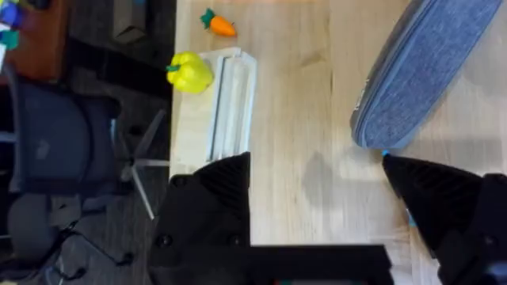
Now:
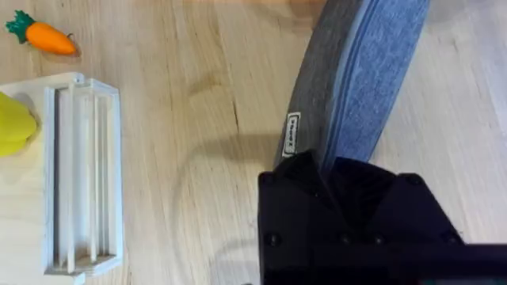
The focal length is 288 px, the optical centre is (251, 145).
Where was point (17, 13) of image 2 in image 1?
[207, 9]
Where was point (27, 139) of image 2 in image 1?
[207, 85]
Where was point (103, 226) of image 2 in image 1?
[237, 145]
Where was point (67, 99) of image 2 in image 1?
[229, 64]
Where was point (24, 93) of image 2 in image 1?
[207, 59]
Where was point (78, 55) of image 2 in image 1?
[236, 37]
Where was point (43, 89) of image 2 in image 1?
[218, 57]
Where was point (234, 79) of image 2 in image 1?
[335, 56]
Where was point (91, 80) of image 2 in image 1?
[243, 53]
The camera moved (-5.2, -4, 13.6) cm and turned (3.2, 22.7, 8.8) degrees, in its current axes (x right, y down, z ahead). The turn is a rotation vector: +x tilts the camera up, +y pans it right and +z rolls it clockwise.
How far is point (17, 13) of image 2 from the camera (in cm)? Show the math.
Same point in image 1: (207, 9)
Lens distortion: small
With the camera's turn undone = (207, 9) rotated by (-3.2, -22.7, -8.8) degrees = (55, 26)
Disparity in x = 55 − 17 = 38 px
Pixels from centre = 55 − 251 = -196 px
Depth = (focal length × move right − pixels from centre × move ahead) / disparity = (288 × (-5.2) − (-196) × 13.6) / 38 = (-1497.6 − (-2665.6)) / 38 = 1168 / 38 = 30.7 cm
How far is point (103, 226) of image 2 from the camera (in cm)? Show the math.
Same point in image 1: (237, 145)
Lens distortion: small
With the camera's turn undone = (237, 145) rotated by (-3.2, -22.7, -8.8) degrees = (116, 174)
Disparity in y = 174 − 226 = -52 px
Pixels from centre = 174 − 145 = 29 px
Depth = (focal length × move down − pixels from centre × move ahead) / disparity = (288 × (-4) − 29 × 13.6) / (-52) = (-1152 − 394.4) / (-52) = -1546.4 / (-52) = 29.7 cm
